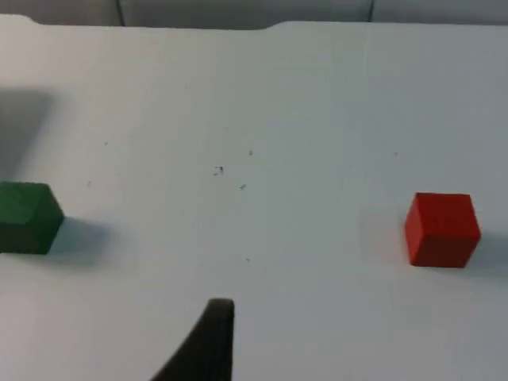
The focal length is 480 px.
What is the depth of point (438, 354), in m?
0.396
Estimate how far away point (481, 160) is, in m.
0.540
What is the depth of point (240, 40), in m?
0.719
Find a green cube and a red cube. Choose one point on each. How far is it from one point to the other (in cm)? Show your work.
Green cube: at (29, 217), depth ≈ 44.0 cm
Red cube: at (442, 228), depth ≈ 41.7 cm
Offset in the image plane ≈ 36.4 cm
Depth offset = 44.0 - 41.7 = 2.3 cm
Distance = √(offset in the image plane² + depth offset²) = √(36.4² + 2.3²) = 36.5 cm
